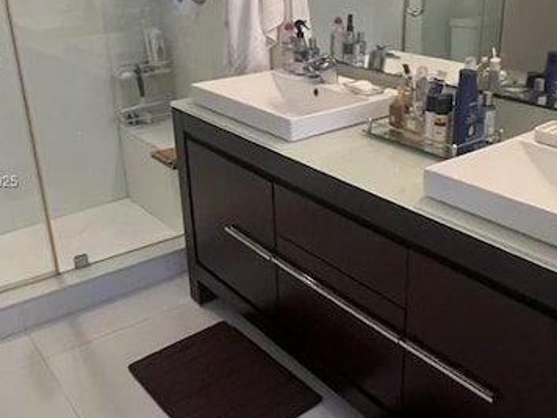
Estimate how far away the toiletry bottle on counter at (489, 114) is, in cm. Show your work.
Edge pixels: (484, 91), (490, 143)
Actual span ≈ 14.4 cm
Span in the image = √((490 - 484)² + (143 - 91)²) = 52 px
Focal length ≈ 620 px
Depth = focal length · actual span / span in the image = 620 · 14.4 / 52 = 171.7 cm
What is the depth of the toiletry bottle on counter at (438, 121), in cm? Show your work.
Edge pixels: (442, 91), (439, 144)
Actual span ≈ 14.6 cm
Span in the image = √((442 - 439)² + (144 - 91)²) = 53 px
Depth = focal length · actual span / span in the image = 620 · 14.6 / 53 = 170.8 cm
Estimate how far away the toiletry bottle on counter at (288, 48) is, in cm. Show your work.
Edge pixels: (287, 20), (287, 69)
Actual span ≈ 19.3 cm
Span in the image = 69 - 20 = 49 px
Depth = focal length · actual span / span in the image = 620 · 19.3 / 49 = 244.2 cm
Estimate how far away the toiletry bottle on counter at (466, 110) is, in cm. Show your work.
Edge pixels: (466, 67), (458, 153)
Actual span ≈ 22.9 cm
Span in the image = √((466 - 458)² + (153 - 67)²) = 86 px
Depth = focal length · actual span / span in the image = 620 · 22.9 / 86 = 165.1 cm
